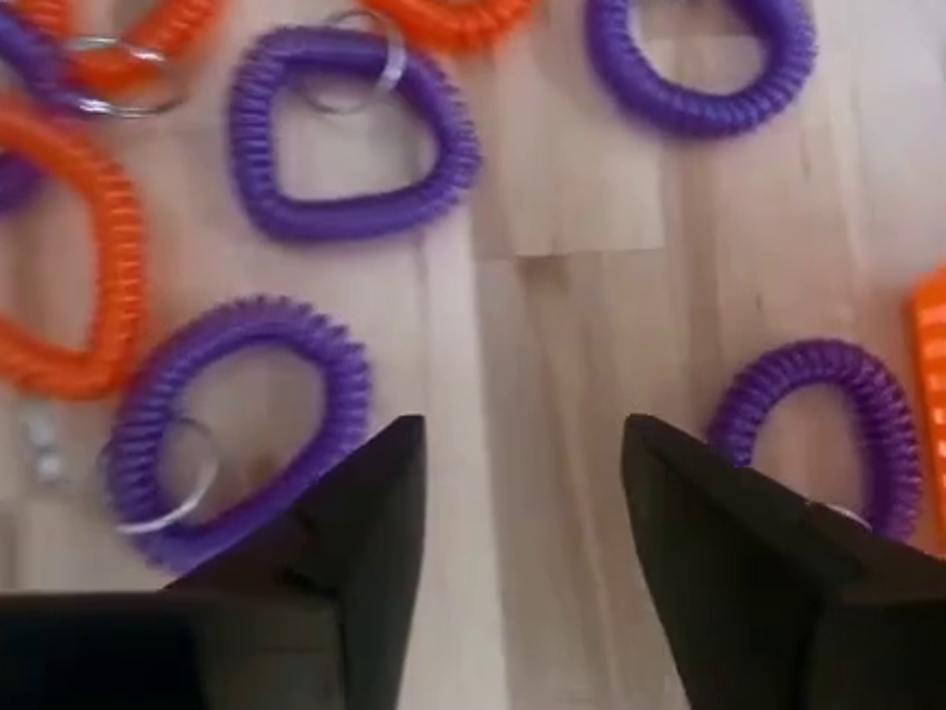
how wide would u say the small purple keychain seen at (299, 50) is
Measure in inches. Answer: 1.9
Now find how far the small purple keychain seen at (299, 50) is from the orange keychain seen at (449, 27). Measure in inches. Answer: 1.3
